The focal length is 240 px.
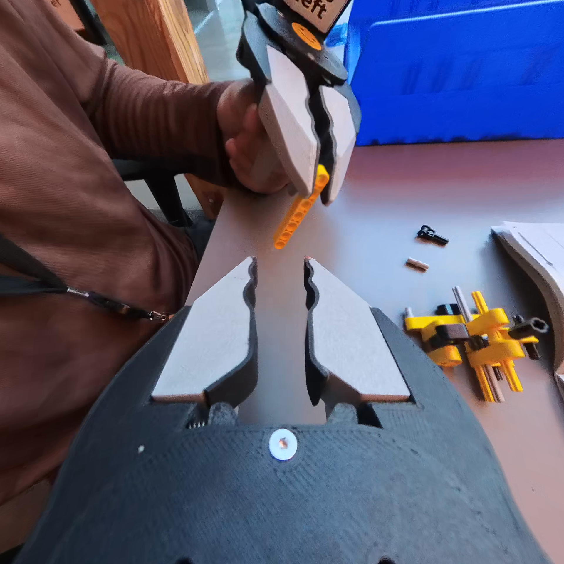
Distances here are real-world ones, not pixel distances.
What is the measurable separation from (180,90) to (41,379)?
29.9cm

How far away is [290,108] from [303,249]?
111 millimetres

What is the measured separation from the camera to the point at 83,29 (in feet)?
1.422

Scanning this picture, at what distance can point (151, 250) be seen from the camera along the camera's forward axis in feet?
0.908

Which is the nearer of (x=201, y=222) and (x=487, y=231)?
(x=487, y=231)

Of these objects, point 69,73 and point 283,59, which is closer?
point 283,59

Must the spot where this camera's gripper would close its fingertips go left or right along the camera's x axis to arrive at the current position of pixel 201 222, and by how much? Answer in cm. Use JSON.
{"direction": "left", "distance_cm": 16.5}

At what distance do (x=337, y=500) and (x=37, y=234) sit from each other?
26.1cm

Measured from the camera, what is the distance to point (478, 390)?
0.145 m

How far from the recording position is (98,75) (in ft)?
0.830

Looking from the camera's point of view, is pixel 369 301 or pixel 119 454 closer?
pixel 119 454

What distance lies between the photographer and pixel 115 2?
0.598 m

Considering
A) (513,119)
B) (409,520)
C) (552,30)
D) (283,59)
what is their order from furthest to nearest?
(513,119) > (552,30) > (283,59) > (409,520)

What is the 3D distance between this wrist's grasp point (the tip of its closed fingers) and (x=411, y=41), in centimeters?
19.9

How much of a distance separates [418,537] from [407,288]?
16.7cm

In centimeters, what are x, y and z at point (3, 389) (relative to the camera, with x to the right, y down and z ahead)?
(-19.2, 7.4, 16.3)

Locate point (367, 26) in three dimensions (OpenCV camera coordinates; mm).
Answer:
(113, -338, 313)

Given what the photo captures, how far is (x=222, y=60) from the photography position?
7.720ft

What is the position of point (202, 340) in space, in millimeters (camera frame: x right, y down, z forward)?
(-27, 19, 79)

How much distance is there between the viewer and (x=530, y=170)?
0.223m

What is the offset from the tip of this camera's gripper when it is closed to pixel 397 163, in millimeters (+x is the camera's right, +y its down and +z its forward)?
(123, -112, 98)

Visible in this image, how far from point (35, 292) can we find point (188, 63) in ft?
2.934

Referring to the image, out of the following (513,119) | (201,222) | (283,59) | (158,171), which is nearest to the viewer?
(283,59)

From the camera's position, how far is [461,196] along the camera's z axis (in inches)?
8.63

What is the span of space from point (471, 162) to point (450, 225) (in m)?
0.091

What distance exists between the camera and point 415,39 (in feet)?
0.592

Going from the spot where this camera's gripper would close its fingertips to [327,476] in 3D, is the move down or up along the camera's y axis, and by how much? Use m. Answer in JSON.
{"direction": "down", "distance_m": 0.051}
